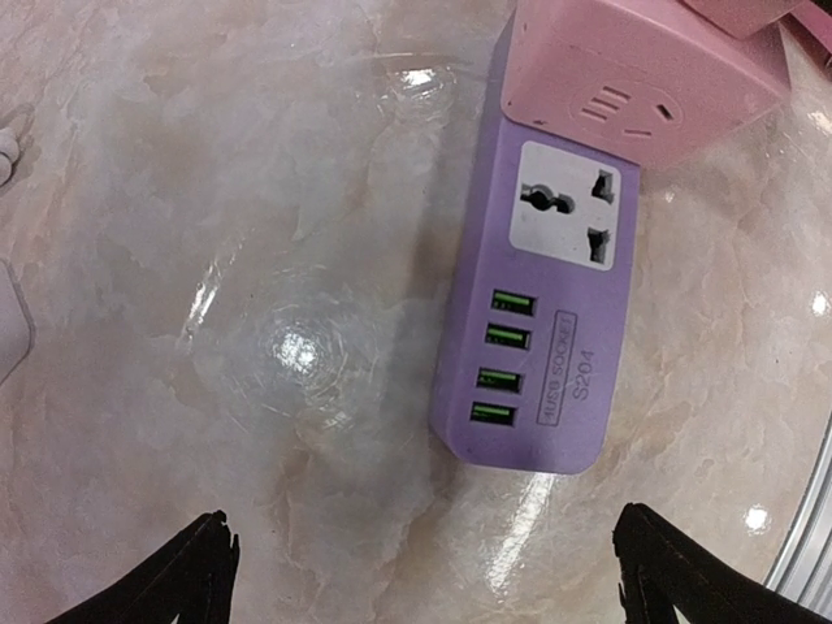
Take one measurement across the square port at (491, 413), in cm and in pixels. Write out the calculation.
True size: about 1.2 cm
Edge pixels: (472, 411), (513, 417)
Size in pixels = sqrt((513 - 472)^2 + (417 - 411)^2) = 41 px
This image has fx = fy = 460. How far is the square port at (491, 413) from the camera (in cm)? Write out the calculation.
Depth = focal length * true size / size in pixels = 460 * 1.2 / 41 = 13.5 cm
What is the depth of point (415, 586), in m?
0.150
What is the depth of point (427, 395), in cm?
15.4
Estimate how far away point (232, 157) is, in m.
0.154
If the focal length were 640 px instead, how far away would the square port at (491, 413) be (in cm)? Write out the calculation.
Depth = focal length * true size / size in pixels = 640 * 1.2 / 41 = 18.7 cm
